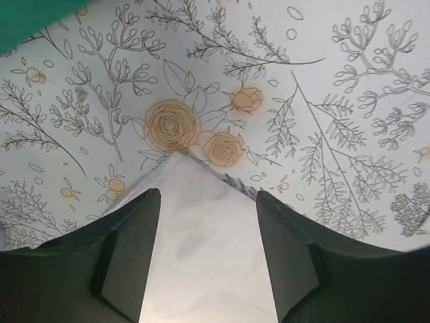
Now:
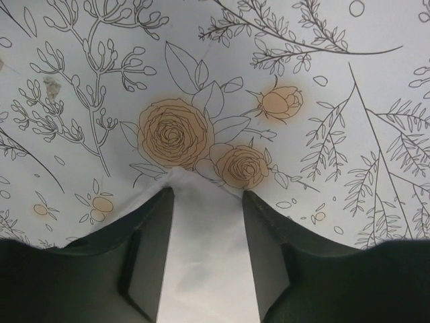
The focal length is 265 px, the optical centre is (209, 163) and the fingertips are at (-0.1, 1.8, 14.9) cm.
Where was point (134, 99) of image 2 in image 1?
[141, 101]
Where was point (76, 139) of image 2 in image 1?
[97, 133]
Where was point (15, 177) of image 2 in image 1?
[48, 166]
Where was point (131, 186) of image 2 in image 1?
[139, 168]
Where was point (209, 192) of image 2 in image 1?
[198, 171]
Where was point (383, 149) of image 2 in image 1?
[323, 130]
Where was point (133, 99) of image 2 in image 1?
[141, 101]
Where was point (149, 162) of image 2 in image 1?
[153, 148]
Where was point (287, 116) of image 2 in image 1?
[252, 109]
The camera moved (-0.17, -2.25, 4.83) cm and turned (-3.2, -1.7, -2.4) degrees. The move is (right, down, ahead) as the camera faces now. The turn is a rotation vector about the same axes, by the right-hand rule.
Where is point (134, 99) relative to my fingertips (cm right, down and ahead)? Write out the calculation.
In image 1: (141, 101)
Lens distortion: small
Corrected for the turn = (141, 101) rotated by (3.2, 1.7, 2.4) degrees = (151, 83)
Parallax in x = 151 - 134 = 17 px
Pixels from centre = 151 - 209 = -58 px
Depth = (focal length * move right - pixels from centre * move ahead) / parallax = (265 * (-0.17) - (-58) * 4.83) / 17 = (-45.05 - (-280.14)) / 17 = 235.09 / 17 = 13.8 cm
Right of the camera = (x - centre x) * depth / focal length = (134 - 209) * 13.8 / 265 = -3.9 cm
Down from the camera = (y - centre y) * depth / focal length = (99 - 163) * 13.8 / 265 = -3.3 cm
From the fingertips = (right, down, depth) - fingertips = (-3.9, -3.3, 13.8) - (-0.1, 1.8, 14.9) = (-3.8, -5.1, -1.1) cm
Is that point where the fingertips would close? no
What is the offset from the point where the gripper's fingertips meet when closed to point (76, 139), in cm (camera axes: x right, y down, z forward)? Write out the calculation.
In image 1: (97, 133)
Lens distortion: small
Corrected for the turn = (97, 133) rotated by (3.2, 1.7, 2.4) degrees = (107, 114)
Parallax in x = 107 - 76 = 31 px
Pixels from centre = 107 - 209 = -102 px
Depth = (focal length * move right - pixels from centre * move ahead) / parallax = (265 * (-0.17) - (-102) * 4.83) / 31 = (-45.05 - (-492.66)) / 31 = 447.61 / 31 = 14.4 cm
Right of the camera = (x - centre x) * depth / focal length = (76 - 209) * 14.4 / 265 = -7.2 cm
Down from the camera = (y - centre y) * depth / focal length = (139 - 163) * 14.4 / 265 = -1.3 cm
From the fingertips = (right, down, depth) - fingertips = (-7.2, -1.3, 14.4) - (-0.1, 1.8, 14.9) = (-7.1, -3.1, -0.5) cm
Is that point where the fingertips would close? no
